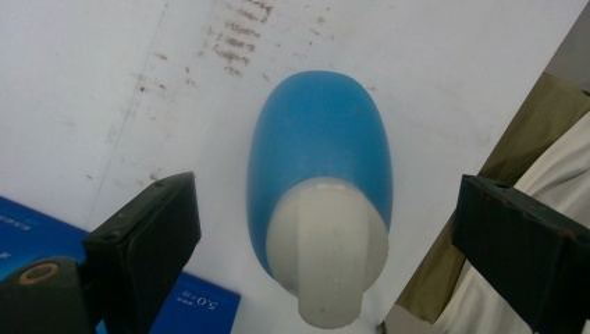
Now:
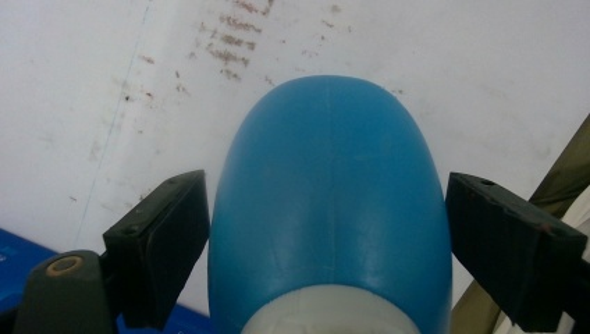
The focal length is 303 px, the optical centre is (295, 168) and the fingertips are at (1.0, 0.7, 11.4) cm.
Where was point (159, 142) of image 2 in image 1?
[169, 127]
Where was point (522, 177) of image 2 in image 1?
[469, 160]
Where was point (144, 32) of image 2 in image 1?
[159, 33]
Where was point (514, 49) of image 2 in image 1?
[462, 57]
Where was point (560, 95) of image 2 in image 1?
[497, 94]
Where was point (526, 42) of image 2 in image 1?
[472, 52]
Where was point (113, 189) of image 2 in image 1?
[126, 169]
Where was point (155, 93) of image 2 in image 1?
[167, 85]
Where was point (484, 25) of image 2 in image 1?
[439, 38]
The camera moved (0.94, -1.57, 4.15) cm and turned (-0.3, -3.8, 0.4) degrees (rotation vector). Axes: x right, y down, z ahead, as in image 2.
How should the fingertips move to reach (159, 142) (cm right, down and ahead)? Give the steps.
Match in image 1: (169, 127)
Lens distortion: small
With the camera's turn undone = (169, 127) rotated by (0.3, 3.8, -0.4) degrees = (192, 127)
Parallax in x = 192 − 159 = 33 px
Pixels from centre = 192 − 295 = -103 px
Depth = (focal length × move right − pixels from centre × move ahead) ÷ parallax = (303 × 0.94 − (-103) × 4.15) ÷ 33 = (284.82 − (-427.45)) ÷ 33 = 712.27 ÷ 33 = 21.6 cm
Right of the camera = (x − centre x) × depth ÷ focal length = (159 − 295) × 21.6 ÷ 303 = -9.7 cm
Down from the camera = (y − centre y) × depth ÷ focal length = (142 − 168) × 21.6 ÷ 303 = -1.9 cm
Offset = (right, down, depth) − fingertips = (-9.7, -1.9, 21.6) − (1.0, 0.7, 11.4) = (-10.7, -2.6, 10.2) cm
If I closed now, would that point be between the fingertips? no
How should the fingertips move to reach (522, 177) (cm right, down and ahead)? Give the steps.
Match in image 1: (469, 160)
Lens distortion: small
With the camera's turn undone = (469, 160) rotated by (0.3, 3.8, -0.4) degrees = (497, 157)
Parallax in x = 497 − 522 = -25 px
Pixels from centre = 497 − 295 = 202 px
Depth = (focal length × move right − pixels from centre × move ahead) ÷ parallax = (303 × 0.94 − 202 × 4.15) ÷ (-25) = (284.82 − 838.3) ÷ (-25) = -553.48 ÷ (-25) = 22.1 cm
Right of the camera ≈ 16.8 cm
Down from the camera ≈ 0.7 cm
Offset = (right, down, depth) − fingertips = (16.8, 0.7, 22.1) − (1.0, 0.7, 11.4) = (15.8, 0.0, 10.7) cm
If I closed now, would that point be between the fingertips? no
